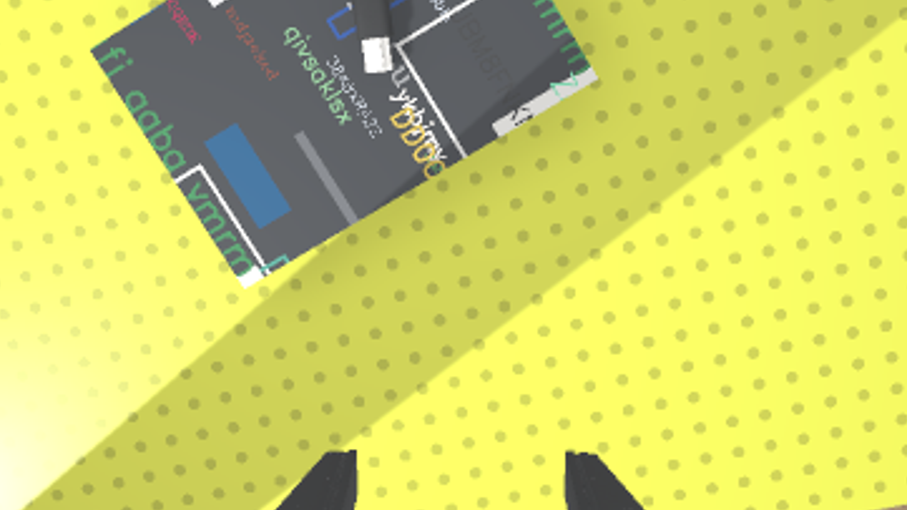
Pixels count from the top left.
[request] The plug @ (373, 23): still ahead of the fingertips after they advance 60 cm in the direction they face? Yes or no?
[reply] no
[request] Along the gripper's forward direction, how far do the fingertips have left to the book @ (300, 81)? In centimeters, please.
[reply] ~26.5 cm
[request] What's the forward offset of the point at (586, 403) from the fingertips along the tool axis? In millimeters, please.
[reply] ~297 mm
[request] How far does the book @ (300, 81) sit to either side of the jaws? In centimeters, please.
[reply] 7.4 cm to the left
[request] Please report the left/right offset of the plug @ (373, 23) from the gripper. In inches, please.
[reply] 1.5 in to the left
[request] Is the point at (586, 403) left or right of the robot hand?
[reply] right
